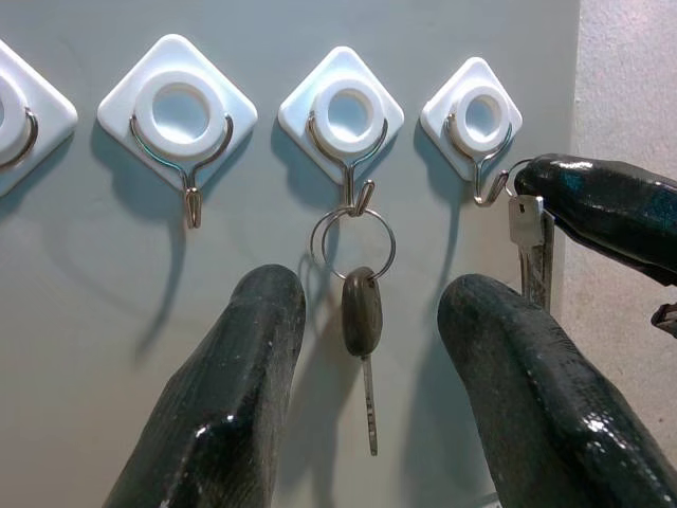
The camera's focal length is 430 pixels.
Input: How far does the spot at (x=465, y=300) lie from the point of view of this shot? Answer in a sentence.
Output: The spot at (x=465, y=300) lies at roughly 9 centimetres from the camera.
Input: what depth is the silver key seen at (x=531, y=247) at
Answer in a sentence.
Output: Along the camera's viewing axis, the silver key seen at (x=531, y=247) is 17 centimetres out.
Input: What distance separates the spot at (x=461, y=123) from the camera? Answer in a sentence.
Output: The range from the camera to the spot at (x=461, y=123) is 18 centimetres.
